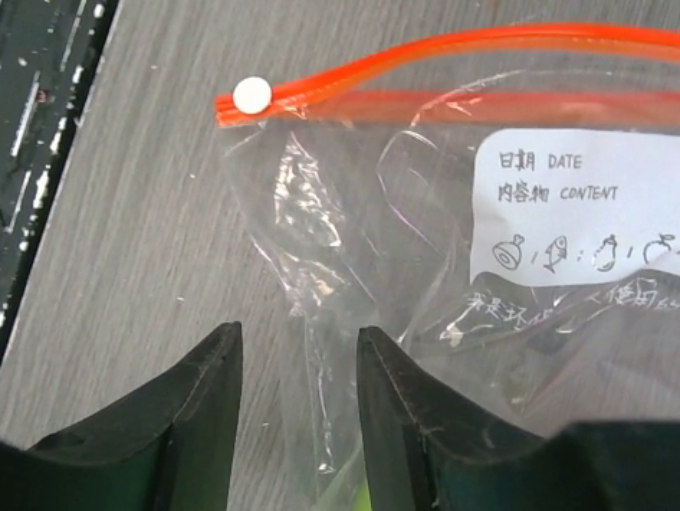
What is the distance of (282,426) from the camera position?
9.81 inches

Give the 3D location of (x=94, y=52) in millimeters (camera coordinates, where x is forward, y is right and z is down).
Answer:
(254, -113, -93)

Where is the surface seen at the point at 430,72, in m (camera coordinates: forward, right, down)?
(0.255, 0.040, -0.081)

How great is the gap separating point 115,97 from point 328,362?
15.4 cm

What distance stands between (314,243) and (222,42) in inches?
3.96

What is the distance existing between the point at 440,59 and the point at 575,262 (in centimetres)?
11.4

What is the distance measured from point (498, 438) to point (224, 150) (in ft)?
0.670

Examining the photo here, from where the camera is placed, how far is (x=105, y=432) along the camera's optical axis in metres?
0.076

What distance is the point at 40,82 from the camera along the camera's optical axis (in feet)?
0.829

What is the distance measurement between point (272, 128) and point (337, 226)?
0.053 m

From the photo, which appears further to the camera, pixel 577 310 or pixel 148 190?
pixel 148 190

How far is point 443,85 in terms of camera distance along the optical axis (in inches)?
10.04

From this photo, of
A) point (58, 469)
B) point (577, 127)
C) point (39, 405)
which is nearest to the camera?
point (58, 469)

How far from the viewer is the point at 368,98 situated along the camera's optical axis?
0.828 feet

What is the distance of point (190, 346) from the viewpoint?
0.250m

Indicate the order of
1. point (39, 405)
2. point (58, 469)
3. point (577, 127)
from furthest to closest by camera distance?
point (39, 405)
point (577, 127)
point (58, 469)

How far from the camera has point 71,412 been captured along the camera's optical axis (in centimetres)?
24.8

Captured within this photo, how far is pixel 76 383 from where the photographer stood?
249 millimetres

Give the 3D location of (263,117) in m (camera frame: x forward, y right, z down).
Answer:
(0.236, -0.032, -0.058)

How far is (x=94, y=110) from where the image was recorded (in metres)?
0.253

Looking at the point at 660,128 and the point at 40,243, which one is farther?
the point at 40,243

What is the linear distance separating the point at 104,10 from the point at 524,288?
0.719 feet
